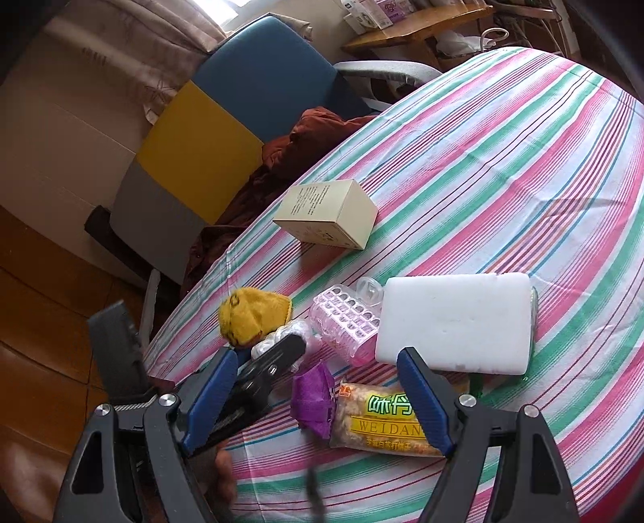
Q: What is the Euclidean distance between the spot at (393, 313) and the spot at (192, 112)? Report lengths in centimetres.
A: 92.1
Q: Find the distance between the spot at (201, 363) and the camera. Report lengths in centimetres.
A: 34.6
Q: how far away is the spot at (231, 183) from the spot at (201, 363)
Report lengths in centimetres.
A: 69.8
Q: What's the camera depth reading for the spot at (422, 480)? Report lengths in centimetres.
A: 11.8
Q: What's the camera depth reading for the spot at (192, 112)? Report lengths in centimetres.
A: 64.1
Q: What's the front-to-back distance from the spot at (471, 332) to the spot at (231, 183), relative to the camera? Report lengths in centimetres.
A: 70.7
Q: Range to the spot at (393, 313)? Report lengths in centimetres.
A: 15.8
Q: Is the camera more than 35 centimetres away from the spot at (135, 219)? Reply YES or NO.
A: YES.
